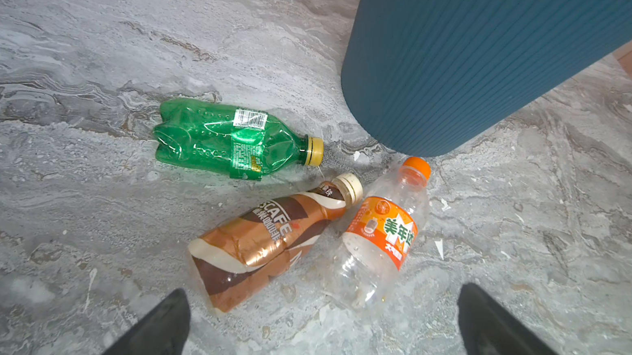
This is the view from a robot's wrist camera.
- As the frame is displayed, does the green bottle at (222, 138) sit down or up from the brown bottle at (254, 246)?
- Up
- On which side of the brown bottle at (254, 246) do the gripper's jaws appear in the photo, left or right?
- Right
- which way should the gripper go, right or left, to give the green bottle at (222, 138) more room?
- Right
